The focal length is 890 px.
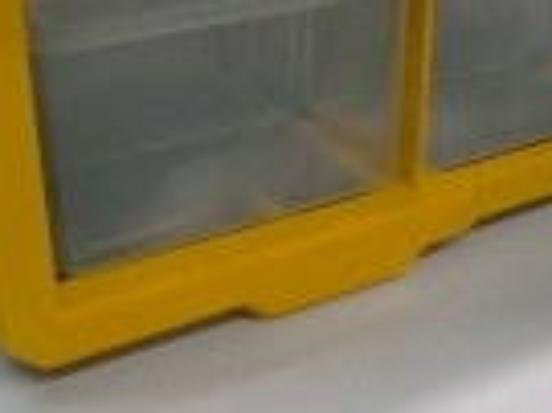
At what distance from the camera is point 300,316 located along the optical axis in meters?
0.267

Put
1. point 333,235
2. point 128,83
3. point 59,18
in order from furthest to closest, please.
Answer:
1. point 333,235
2. point 128,83
3. point 59,18

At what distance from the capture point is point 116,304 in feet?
0.766

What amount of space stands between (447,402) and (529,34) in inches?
5.11

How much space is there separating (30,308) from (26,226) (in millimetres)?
23

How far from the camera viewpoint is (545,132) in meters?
0.321

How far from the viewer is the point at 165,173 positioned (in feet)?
0.796

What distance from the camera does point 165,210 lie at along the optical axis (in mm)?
248

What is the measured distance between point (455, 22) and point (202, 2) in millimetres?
98

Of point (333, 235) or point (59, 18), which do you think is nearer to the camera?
point (59, 18)

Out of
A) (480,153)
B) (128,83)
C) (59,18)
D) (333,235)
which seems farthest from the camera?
(480,153)

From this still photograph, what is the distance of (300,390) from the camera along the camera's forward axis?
0.784 feet

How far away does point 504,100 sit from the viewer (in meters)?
0.303

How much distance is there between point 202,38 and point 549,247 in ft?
0.470

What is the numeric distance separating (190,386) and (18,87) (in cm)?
9.4

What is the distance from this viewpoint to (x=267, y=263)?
0.835 ft

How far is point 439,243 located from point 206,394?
0.351 ft

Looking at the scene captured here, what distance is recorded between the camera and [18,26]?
0.188m

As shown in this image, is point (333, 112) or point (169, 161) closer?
point (169, 161)

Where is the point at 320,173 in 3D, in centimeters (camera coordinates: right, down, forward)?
(1.3, -1.0, 27.2)

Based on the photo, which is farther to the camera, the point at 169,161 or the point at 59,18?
the point at 169,161

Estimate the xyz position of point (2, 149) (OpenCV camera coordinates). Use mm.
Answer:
(-62, -13, 198)

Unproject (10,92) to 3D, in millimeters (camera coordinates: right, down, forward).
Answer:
(-59, -25, 193)
